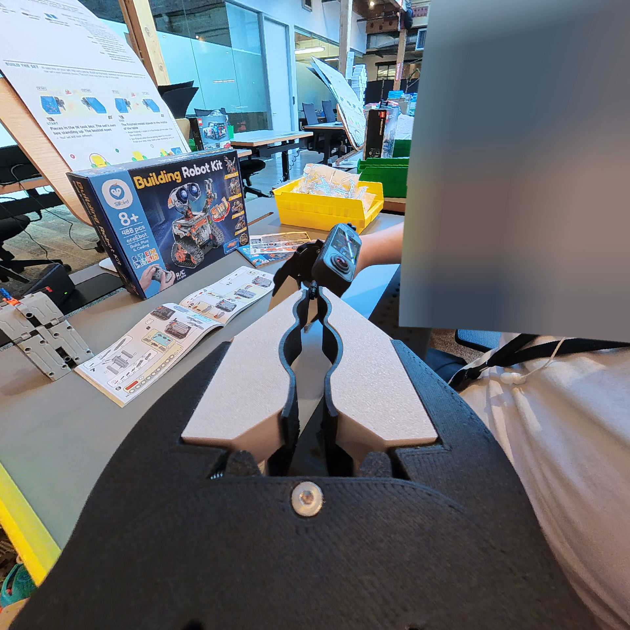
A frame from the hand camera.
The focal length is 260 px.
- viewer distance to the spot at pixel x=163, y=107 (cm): 61.6
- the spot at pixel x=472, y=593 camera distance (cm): 4.0
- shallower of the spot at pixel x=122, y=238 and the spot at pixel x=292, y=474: spot at pixel x=292, y=474
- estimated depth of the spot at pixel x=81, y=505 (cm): 25.6
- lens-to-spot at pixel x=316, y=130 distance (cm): 426.8
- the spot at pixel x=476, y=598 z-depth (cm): 3.9
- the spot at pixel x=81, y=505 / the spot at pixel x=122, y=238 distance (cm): 38.8
